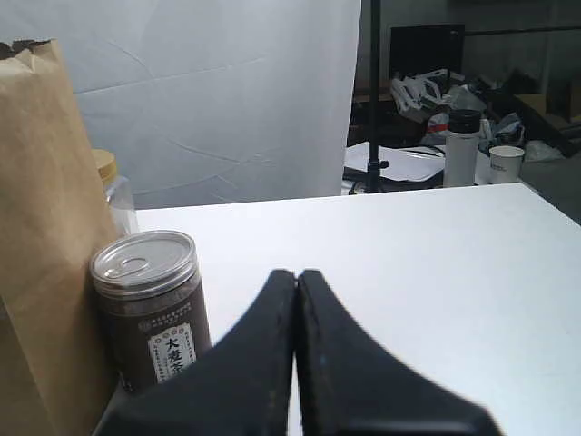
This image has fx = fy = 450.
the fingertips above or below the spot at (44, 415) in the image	above
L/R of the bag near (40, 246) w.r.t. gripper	left
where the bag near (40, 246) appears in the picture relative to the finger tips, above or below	above
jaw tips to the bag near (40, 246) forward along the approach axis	0.139 m
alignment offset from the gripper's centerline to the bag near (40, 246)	0.146 m left, 0.045 m down
